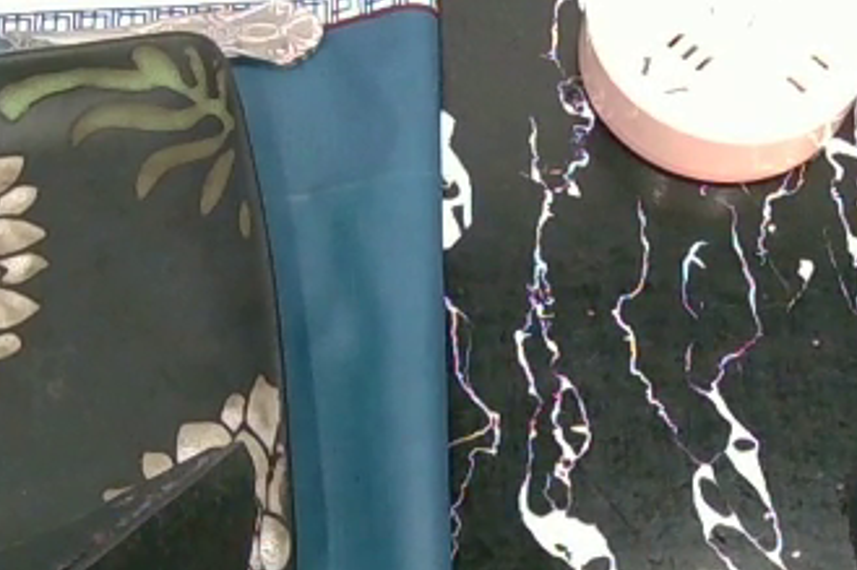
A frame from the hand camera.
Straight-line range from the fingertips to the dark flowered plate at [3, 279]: 246 mm.
